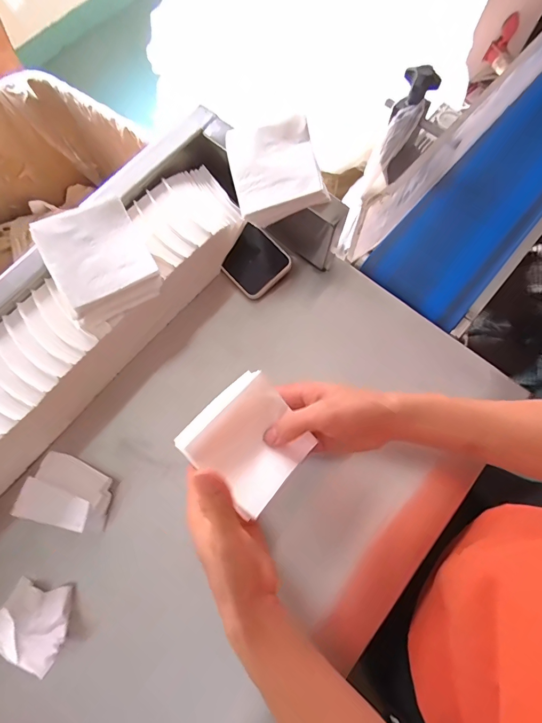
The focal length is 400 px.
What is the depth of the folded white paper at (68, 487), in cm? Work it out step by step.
Edges: (24, 482), (110, 503)
True size ≈ 9.6 cm
Size in the image = √((110 - 24)² + (503 - 482)²) = 89 px
Distance = focal length · true size / size in the image = 400 · 9.6 / 89 = 43.1 cm
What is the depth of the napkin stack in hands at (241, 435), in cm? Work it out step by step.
Edges: (207, 405), (284, 483)
True size ≈ 9.6 cm
Size in the image = √((284 - 207)² + (483 - 405)²) = 110 px
Distance = focal length · true size / size in the image = 400 · 9.6 / 110 = 34.9 cm
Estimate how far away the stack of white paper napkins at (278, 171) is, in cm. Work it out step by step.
Edges: (257, 122), (287, 217)
True size ≈ 10.8 cm
Size in the image = √((287 - 257)² + (217 - 122)²) = 100 px
Distance = focal length · true size / size in the image = 400 · 10.8 / 100 = 43.2 cm
